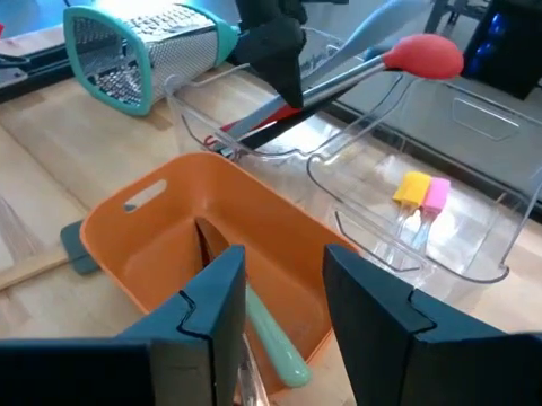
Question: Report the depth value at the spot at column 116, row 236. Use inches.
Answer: The camera is 12.4 inches from the spot at column 116, row 236.

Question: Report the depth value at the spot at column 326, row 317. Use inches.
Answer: The camera is 12.8 inches from the spot at column 326, row 317.

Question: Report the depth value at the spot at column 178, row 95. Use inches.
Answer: The camera is 21.6 inches from the spot at column 178, row 95.

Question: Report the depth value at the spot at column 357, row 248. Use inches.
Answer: The camera is 11.3 inches from the spot at column 357, row 248.

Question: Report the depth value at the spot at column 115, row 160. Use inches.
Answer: The camera is 17.3 inches from the spot at column 115, row 160.

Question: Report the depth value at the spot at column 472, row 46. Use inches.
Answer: The camera is 99.9 inches from the spot at column 472, row 46.

